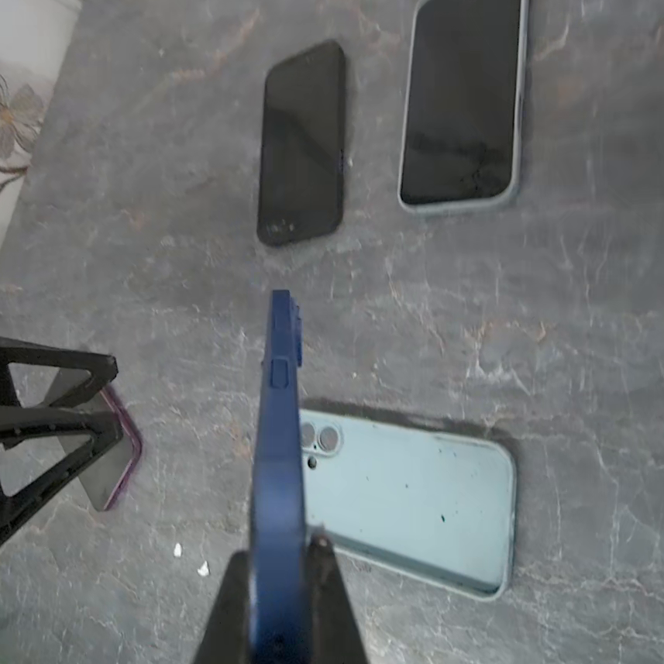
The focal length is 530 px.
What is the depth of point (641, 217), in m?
0.269
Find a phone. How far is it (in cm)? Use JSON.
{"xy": [464, 87], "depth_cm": 33.4}
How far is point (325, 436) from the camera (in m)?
0.349
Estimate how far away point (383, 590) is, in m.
0.305
